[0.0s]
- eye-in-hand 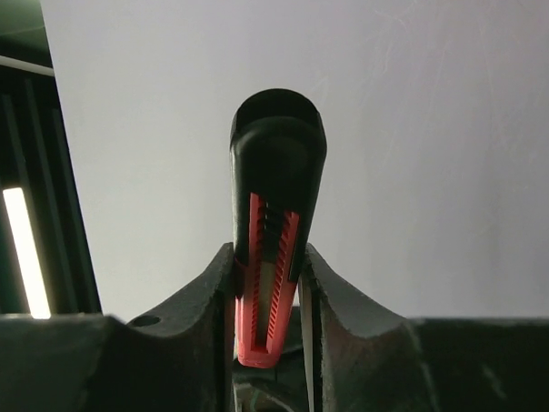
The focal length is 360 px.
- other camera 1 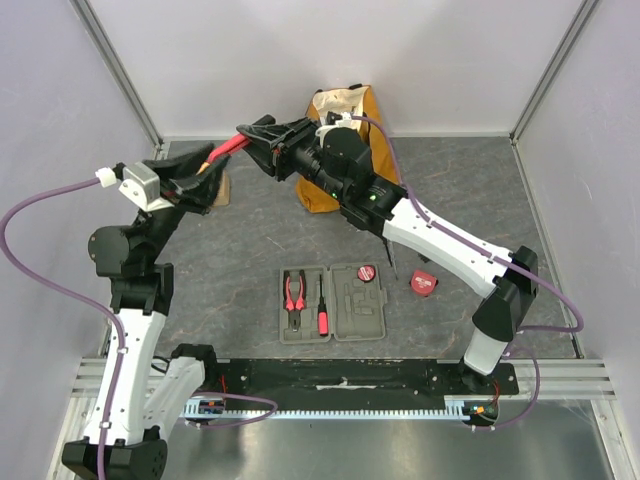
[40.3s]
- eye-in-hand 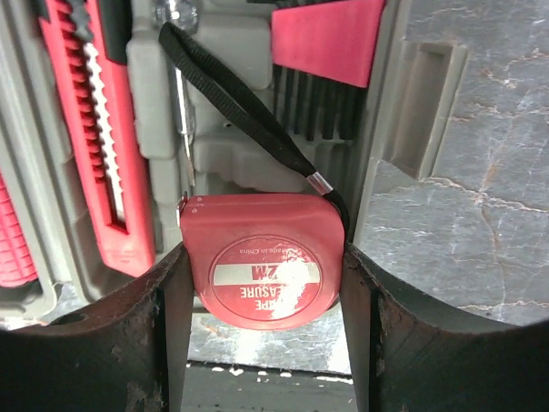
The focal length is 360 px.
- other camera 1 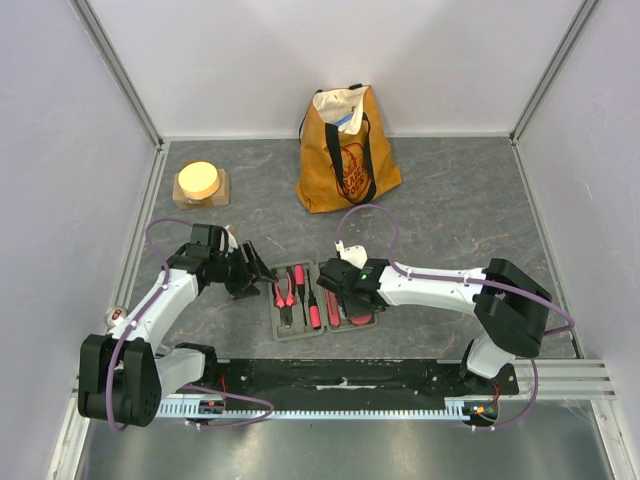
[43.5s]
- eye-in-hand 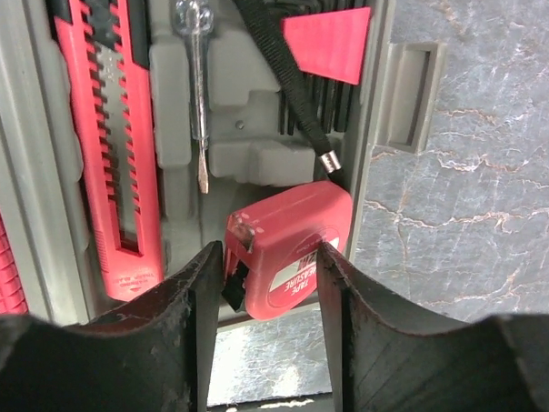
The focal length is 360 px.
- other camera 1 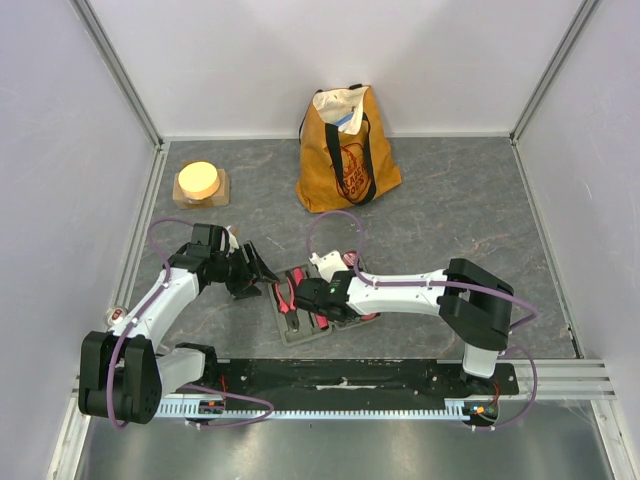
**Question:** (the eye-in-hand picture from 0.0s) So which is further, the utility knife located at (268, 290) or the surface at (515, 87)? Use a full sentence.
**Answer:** In terms of distance to the camera, between the utility knife located at (268, 290) and the surface at (515, 87) the larger belongs to the surface at (515, 87).

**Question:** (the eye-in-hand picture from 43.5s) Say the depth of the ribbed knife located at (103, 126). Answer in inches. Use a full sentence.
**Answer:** The ribbed knife located at (103, 126) appears at a camera distance of 4.4 inches.

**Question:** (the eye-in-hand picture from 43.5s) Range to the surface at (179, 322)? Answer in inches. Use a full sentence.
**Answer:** The estimated depth of the surface at (179, 322) from the camera is 3.2 inches.

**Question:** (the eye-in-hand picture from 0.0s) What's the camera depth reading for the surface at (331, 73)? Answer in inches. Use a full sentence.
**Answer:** From the lens, the surface at (331, 73) is about 21.2 inches away.

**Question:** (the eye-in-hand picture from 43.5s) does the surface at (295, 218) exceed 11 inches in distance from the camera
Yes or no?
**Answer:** No.

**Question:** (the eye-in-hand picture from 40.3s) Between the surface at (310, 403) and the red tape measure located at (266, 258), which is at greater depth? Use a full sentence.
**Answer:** Of the surface at (310, 403) and the red tape measure located at (266, 258), the more remote from the camera is the surface at (310, 403).

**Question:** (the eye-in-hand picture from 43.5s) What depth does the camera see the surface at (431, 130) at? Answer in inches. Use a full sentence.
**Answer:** The distance from the camera to the surface at (431, 130) is 7.8 inches.

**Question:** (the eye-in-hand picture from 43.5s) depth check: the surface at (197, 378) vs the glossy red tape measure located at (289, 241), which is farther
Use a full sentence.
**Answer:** Between the glossy red tape measure located at (289, 241) and the surface at (197, 378), the one that lies farther from the camera is the glossy red tape measure located at (289, 241).

